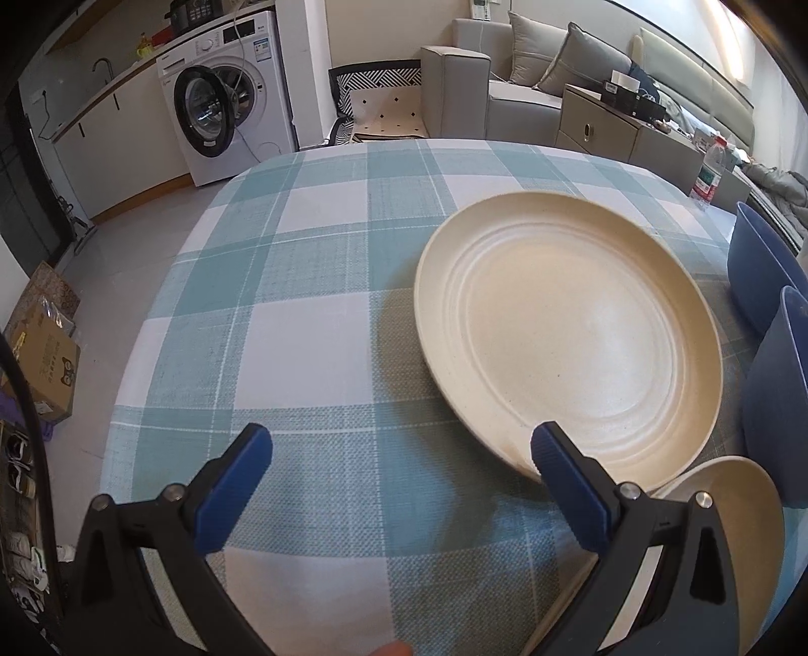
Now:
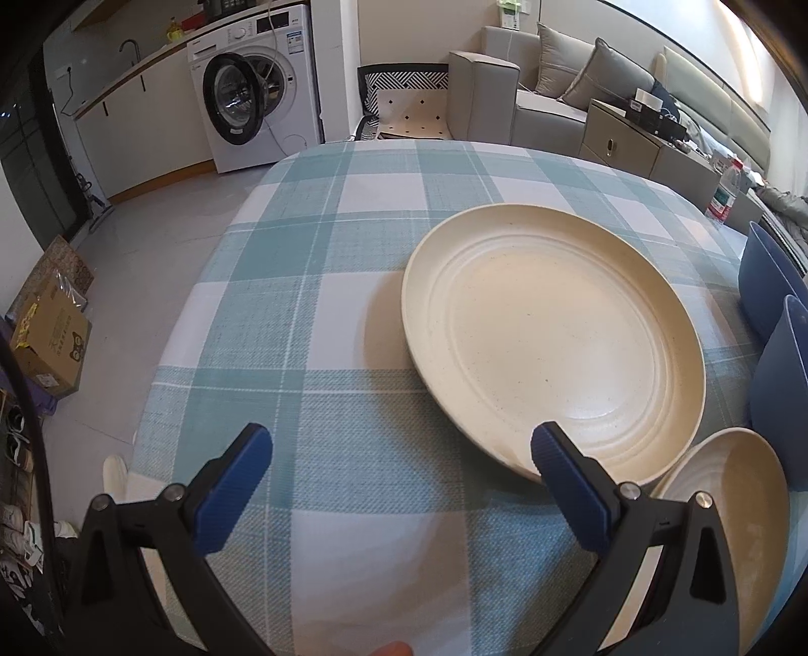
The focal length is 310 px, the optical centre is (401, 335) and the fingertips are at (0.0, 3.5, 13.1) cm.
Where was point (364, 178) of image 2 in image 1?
[308, 191]
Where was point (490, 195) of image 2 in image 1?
[439, 196]
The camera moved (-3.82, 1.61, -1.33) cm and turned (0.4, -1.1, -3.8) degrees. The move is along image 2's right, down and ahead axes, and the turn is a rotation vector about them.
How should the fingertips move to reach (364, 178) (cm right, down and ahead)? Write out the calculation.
Same point in image 1: (308, 191)
Lens distortion: too large to triangulate
Depth ≈ 28.2 cm
Right of the camera ≈ -3.7 cm
Down from the camera ≈ -15.8 cm
Offset = (right, down, depth) - fingertips = (-3.7, -15.8, 28.2) - (0.0, 3.5, 13.1) = (-3.7, -19.3, 15.1) cm
Would the fingertips close on that exact spot? no
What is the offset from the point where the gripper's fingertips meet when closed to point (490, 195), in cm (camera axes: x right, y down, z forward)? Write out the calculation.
Same point in image 1: (439, 196)
Lens distortion: too large to triangulate
Depth ≈ 26.3 cm
Right of the camera ≈ 8.4 cm
Down from the camera ≈ -13.2 cm
Offset = (right, down, depth) - fingertips = (8.4, -13.2, 26.3) - (0.0, 3.5, 13.1) = (8.4, -16.7, 13.2) cm
Would the fingertips close on that exact spot? no
